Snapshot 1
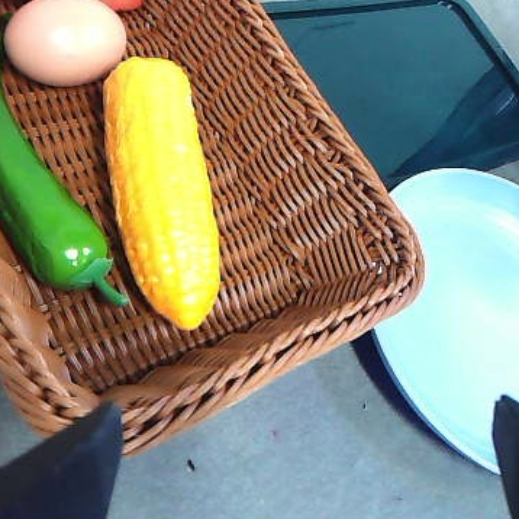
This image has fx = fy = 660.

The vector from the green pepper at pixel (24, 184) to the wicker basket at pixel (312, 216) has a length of 0.140 metres.
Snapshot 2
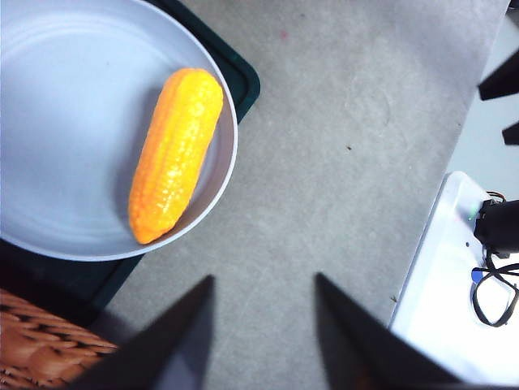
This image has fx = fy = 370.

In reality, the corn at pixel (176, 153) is 0.043 metres wide.
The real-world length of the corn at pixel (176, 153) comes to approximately 0.135 metres.
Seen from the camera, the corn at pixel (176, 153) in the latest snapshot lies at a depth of 0.259 metres.
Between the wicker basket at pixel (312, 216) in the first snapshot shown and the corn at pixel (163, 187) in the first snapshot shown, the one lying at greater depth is the wicker basket.
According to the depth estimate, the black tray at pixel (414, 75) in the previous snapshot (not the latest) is 0.494 metres from the camera.
